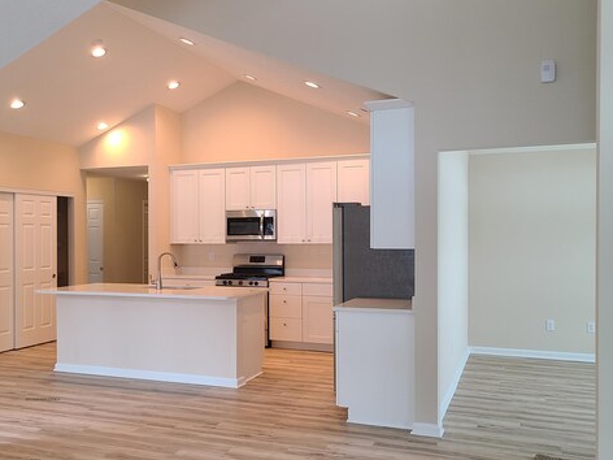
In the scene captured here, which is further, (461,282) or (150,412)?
(461,282)

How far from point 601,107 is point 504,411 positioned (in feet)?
9.54

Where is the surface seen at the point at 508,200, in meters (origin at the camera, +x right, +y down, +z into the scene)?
(2.29, -0.33, 6.98)

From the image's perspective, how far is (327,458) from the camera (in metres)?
3.80

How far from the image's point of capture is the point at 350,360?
4544mm

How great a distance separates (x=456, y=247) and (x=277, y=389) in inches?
84.0

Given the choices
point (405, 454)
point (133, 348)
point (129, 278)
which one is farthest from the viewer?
point (129, 278)

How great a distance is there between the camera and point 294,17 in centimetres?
470

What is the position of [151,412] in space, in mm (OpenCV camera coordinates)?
(-1249, 1469, 4702)

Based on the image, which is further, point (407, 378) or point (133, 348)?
point (133, 348)

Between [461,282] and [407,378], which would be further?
[461,282]

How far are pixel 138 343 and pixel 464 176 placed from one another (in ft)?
12.2

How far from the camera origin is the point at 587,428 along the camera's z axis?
4.48 meters

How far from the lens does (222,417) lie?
459 centimetres

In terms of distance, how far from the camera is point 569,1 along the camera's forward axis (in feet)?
13.1

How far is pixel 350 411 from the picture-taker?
4.54m

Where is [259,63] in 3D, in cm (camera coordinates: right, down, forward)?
(-42, -146, 524)

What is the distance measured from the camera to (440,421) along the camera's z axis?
14.4 feet

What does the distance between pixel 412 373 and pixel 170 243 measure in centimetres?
488

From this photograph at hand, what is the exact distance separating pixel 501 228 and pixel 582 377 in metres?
1.84

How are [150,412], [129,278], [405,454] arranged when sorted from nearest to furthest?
[405,454], [150,412], [129,278]

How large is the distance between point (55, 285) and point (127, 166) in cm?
189

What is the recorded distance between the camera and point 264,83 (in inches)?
266
